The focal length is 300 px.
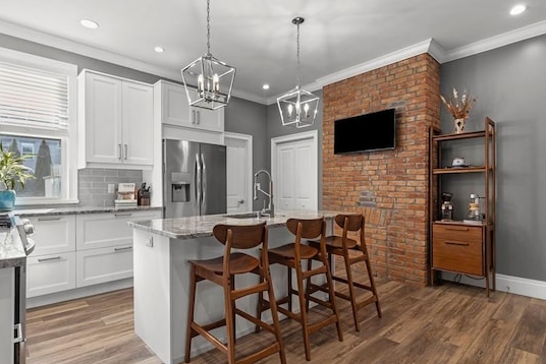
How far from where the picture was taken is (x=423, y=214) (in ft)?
12.0

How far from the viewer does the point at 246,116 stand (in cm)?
549

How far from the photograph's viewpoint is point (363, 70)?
428 cm

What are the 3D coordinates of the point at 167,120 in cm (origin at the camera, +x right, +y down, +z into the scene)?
(-137, -79, 382)

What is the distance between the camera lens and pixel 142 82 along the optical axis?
3764 mm

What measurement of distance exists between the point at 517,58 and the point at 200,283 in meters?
4.01

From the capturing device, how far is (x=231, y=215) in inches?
110

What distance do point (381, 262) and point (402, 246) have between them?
0.37 m

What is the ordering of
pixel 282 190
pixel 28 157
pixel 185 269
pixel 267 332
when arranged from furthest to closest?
pixel 282 190
pixel 28 157
pixel 267 332
pixel 185 269

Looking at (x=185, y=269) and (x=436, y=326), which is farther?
(x=436, y=326)

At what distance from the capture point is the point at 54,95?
3.35 meters

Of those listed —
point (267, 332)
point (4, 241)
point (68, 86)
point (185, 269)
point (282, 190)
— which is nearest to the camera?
point (4, 241)

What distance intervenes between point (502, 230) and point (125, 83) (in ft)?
15.4

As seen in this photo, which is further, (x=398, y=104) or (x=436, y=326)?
(x=398, y=104)

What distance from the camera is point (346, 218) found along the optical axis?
250cm

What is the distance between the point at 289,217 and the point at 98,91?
8.71 ft

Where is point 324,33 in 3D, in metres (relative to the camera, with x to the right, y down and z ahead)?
(0.55, -1.63, 3.37)

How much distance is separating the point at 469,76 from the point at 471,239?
6.36 feet

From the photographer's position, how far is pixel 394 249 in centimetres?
389

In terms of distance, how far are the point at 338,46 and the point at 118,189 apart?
3226mm

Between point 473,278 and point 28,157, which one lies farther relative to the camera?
point 473,278

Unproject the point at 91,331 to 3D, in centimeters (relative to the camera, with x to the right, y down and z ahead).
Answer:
(-146, 120, 230)

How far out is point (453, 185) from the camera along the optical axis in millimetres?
3810
